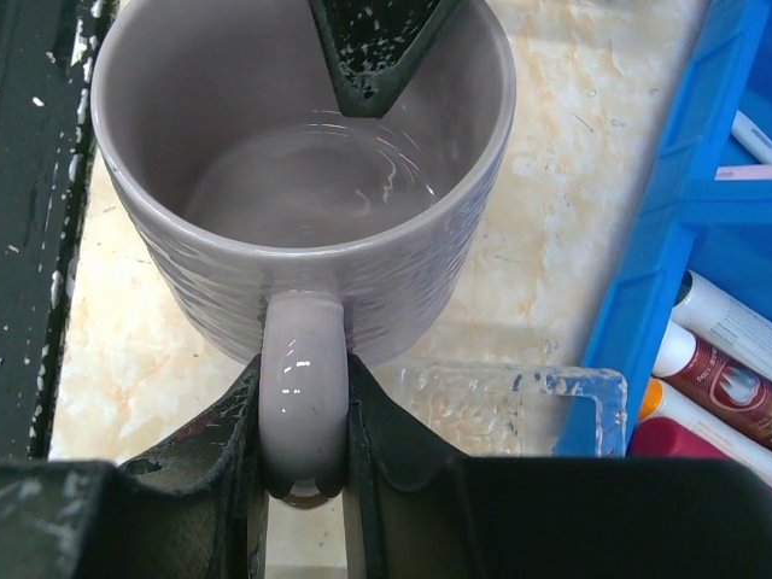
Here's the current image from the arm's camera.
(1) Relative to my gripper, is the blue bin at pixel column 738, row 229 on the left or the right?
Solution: Right.
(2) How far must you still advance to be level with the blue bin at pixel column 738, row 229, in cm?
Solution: 10.5 centimetres.
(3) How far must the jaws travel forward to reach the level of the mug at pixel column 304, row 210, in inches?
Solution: 1.7 inches.
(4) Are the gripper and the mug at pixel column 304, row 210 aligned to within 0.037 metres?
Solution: Yes.
